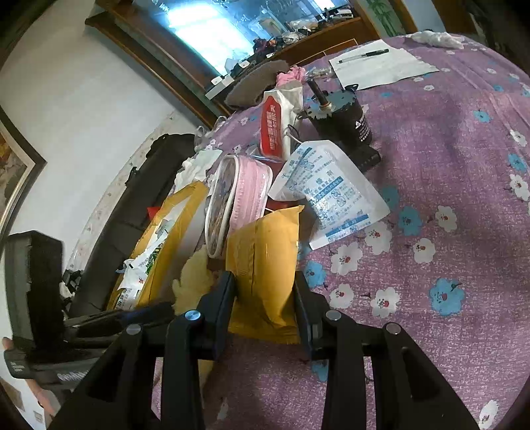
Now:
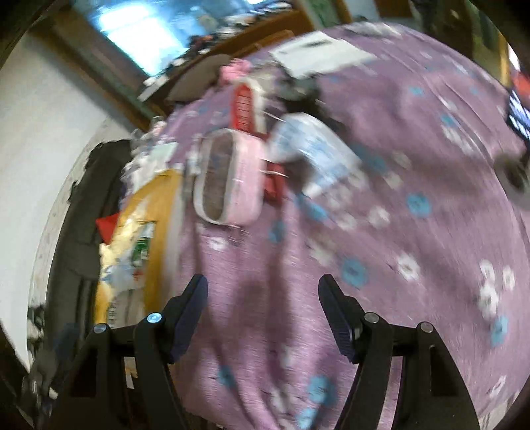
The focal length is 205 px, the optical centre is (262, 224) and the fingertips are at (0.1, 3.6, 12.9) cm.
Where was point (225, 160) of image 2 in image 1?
[228, 189]
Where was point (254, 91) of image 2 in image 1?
[282, 108]
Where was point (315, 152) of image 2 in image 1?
[322, 194]
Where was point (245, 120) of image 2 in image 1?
[274, 139]
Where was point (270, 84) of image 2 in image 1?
[303, 99]
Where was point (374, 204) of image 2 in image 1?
[386, 282]
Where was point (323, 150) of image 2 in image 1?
[335, 192]
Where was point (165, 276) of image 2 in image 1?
[166, 286]
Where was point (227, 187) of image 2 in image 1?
[222, 220]
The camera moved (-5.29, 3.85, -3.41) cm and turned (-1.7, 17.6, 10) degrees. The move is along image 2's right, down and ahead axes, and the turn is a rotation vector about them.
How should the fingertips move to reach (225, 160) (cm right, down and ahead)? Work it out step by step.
In image 1: (228, 189)
Lens distortion: small
Corrected for the turn = (228, 189) rotated by (1.7, -17.6, -10) degrees = (150, 192)
Parallax in x = 150 - 225 = -75 px
Pixels from centre = 150 - 262 = -112 px
Depth = (focal length * move right - pixels from centre * move ahead) / parallax = (205 * (-5.29) - (-112) * (-3.41)) / (-75) = (-1084.45 - 381.92) / (-75) = -1466.37 / (-75) = 19.6 cm
Right of the camera ~ -3.8 cm
Down from the camera ~ -6.4 cm
From the fingertips = (right, down, depth) - fingertips = (-3.8, -6.4, 19.6) - (0.1, 3.6, 12.9) = (-3.9, -10.0, 6.7) cm
Between the fingers? no
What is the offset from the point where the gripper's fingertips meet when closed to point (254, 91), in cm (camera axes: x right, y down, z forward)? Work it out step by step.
In image 1: (282, 108)
Lens distortion: large, but it mostly cancels out here
Corrected for the turn = (282, 108) rotated by (1.7, -17.6, -10) degrees = (196, 100)
Parallax in x = 196 - 254 = -58 px
Pixels from centre = 196 - 262 = -66 px
Depth = (focal length * move right - pixels from centre * move ahead) / parallax = (205 * (-5.29) - (-66) * (-3.41)) / (-58) = (-1084.45 - 225.06) / (-58) = -1309.51 / (-58) = 22.6 cm
Right of the camera ~ -1.1 cm
Down from the camera ~ -17.3 cm
From the fingertips = (right, down, depth) - fingertips = (-1.1, -17.3, 22.6) - (0.1, 3.6, 12.9) = (-1.2, -20.9, 9.7) cm
Between the fingers? no
